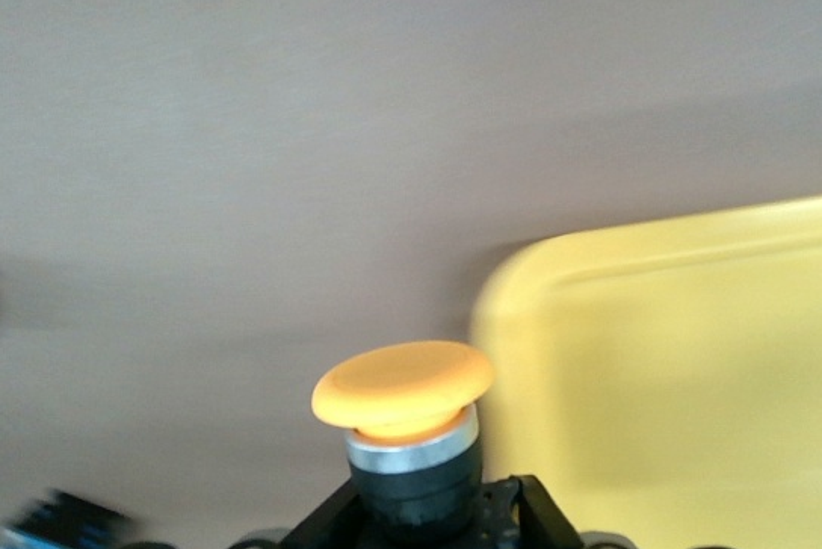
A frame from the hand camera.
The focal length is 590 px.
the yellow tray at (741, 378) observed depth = 246mm
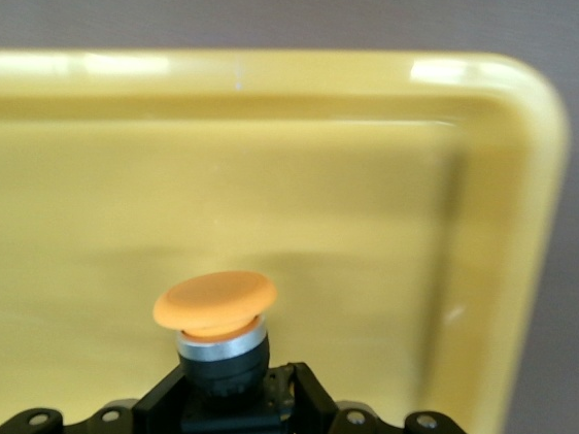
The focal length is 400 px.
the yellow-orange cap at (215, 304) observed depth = 118mm
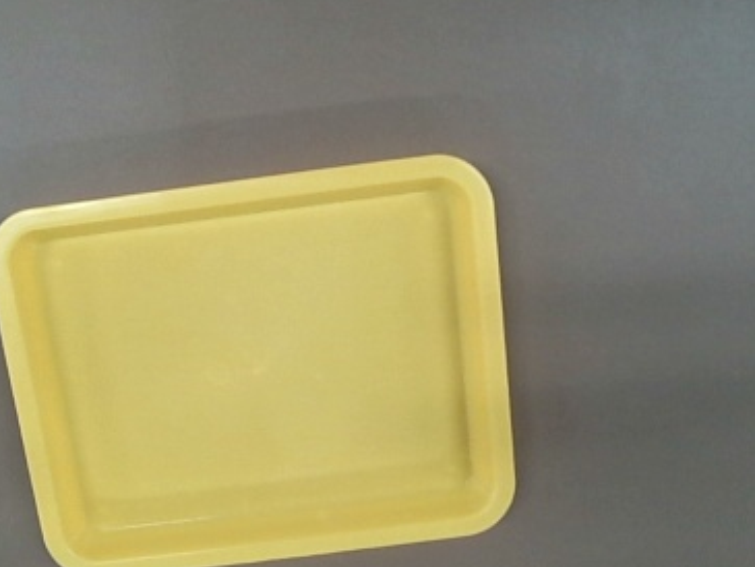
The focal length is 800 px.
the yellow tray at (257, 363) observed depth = 564mm
